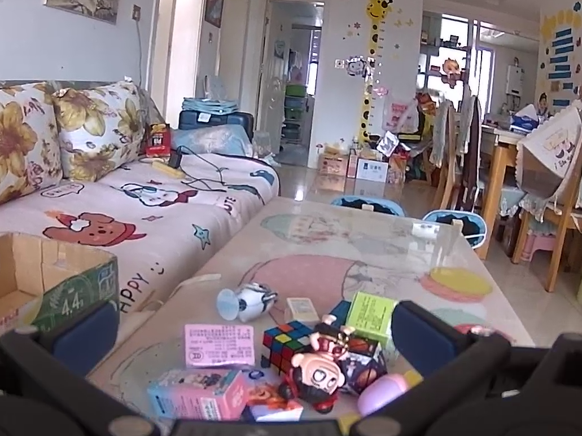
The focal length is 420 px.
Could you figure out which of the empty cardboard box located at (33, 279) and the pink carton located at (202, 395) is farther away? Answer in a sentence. The empty cardboard box is further away.
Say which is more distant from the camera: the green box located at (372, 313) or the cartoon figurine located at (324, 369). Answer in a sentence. It would be the green box.
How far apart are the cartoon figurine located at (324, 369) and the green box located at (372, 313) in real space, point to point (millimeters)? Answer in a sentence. That's roughly 103 mm.
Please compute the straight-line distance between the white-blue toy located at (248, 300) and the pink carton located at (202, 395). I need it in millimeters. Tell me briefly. approx 226 mm
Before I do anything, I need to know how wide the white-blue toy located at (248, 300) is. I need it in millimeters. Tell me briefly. Roughly 50 mm.
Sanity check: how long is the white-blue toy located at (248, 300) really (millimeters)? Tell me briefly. Around 83 mm, longest side.
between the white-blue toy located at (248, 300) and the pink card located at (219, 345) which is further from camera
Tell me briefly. The white-blue toy.
